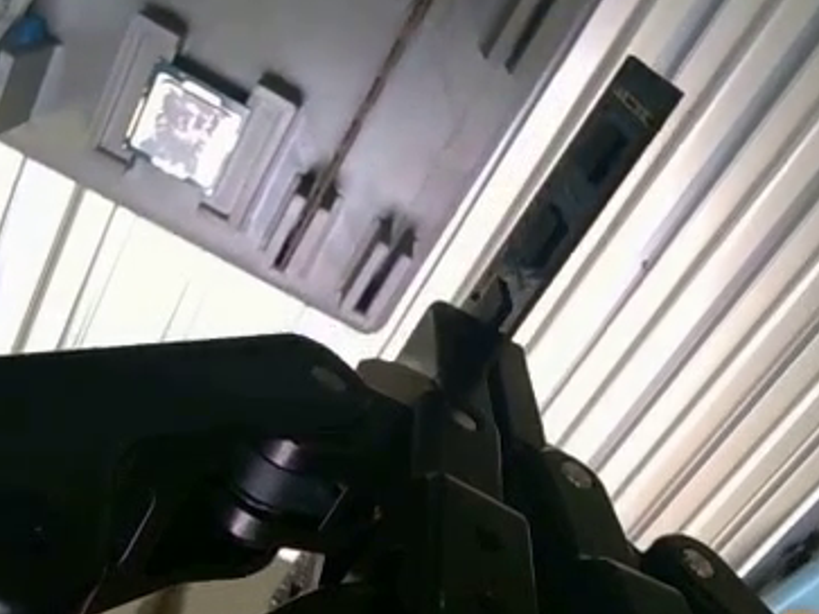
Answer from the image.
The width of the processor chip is 3.7 centimetres.
